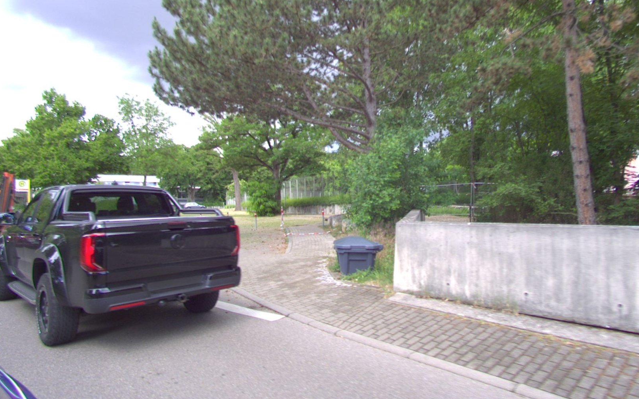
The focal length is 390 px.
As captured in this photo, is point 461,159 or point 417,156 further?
point 461,159

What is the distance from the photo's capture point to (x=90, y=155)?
119 feet

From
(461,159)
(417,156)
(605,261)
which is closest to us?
(605,261)

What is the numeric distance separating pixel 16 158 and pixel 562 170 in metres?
40.5

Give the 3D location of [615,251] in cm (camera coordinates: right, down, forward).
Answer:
(297, 51, 381)

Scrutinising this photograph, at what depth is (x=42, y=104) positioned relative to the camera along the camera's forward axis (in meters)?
38.4

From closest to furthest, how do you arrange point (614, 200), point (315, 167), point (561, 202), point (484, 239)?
point (484, 239) < point (614, 200) < point (561, 202) < point (315, 167)

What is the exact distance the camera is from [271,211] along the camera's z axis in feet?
119

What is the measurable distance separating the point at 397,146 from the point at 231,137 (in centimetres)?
2949

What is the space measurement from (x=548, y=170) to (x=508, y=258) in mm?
10942

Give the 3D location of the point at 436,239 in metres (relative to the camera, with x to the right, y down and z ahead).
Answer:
(1.59, 0.53, 5.26)

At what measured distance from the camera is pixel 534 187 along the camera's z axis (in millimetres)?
13339

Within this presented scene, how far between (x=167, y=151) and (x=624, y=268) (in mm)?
41528

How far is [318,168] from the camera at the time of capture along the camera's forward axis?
32.9 metres

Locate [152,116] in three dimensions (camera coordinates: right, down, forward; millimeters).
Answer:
(-17031, -8247, 41289)

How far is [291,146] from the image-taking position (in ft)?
111

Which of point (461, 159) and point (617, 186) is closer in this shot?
point (617, 186)

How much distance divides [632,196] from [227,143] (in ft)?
88.3

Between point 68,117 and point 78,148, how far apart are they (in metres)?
2.98

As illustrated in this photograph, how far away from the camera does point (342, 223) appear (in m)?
14.6

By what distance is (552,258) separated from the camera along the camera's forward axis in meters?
4.23

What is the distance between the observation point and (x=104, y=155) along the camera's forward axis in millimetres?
37918

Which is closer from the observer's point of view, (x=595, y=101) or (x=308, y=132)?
(x=595, y=101)
